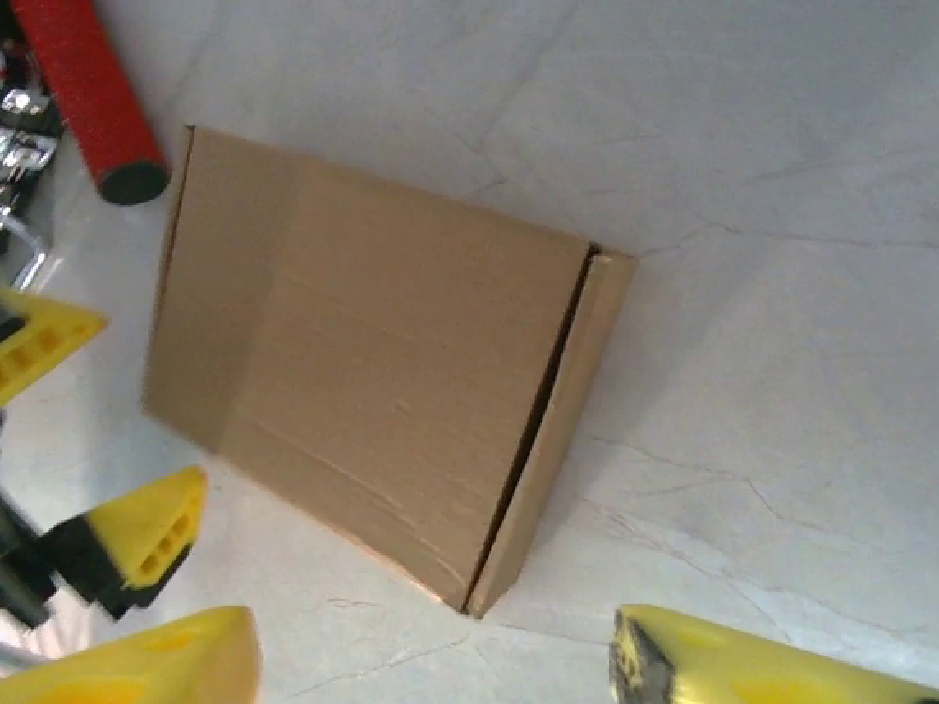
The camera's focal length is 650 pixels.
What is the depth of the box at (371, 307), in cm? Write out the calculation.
Actual size ≈ 13.3 cm
Opposite edges: (300, 505), (414, 189)
Size in pixels = √((414 − 300)² + (505 − 189)²) = 336 px
Depth = focal length × actual size / size in pixels = 650 × 13.3 / 336 = 25.7 cm
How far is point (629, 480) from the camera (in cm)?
24.1
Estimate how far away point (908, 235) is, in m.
0.187
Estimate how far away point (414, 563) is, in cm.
24.1
